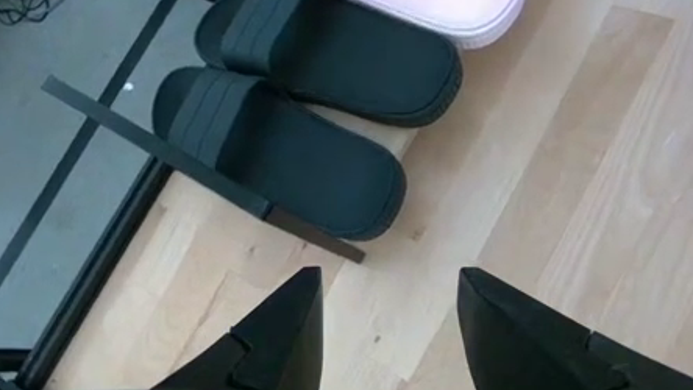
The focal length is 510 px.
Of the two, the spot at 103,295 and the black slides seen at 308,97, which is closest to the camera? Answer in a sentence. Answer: The spot at 103,295 and the black slides seen at 308,97 differ in depth, and the closer of them is the black slides seen at 308,97.
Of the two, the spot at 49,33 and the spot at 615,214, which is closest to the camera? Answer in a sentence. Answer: The spot at 49,33 and the spot at 615,214 differ in depth, and the closer of them is the spot at 615,214.
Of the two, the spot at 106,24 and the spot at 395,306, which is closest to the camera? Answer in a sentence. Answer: The spot at 106,24 and the spot at 395,306 differ in depth, and the closer of them is the spot at 395,306.
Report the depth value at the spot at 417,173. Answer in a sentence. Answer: Relative to the camera, the spot at 417,173 sits at a depth of 42.4 cm.
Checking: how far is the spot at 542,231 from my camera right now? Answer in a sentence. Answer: From where the picture was taken, the spot at 542,231 is about 38.1 cm away.
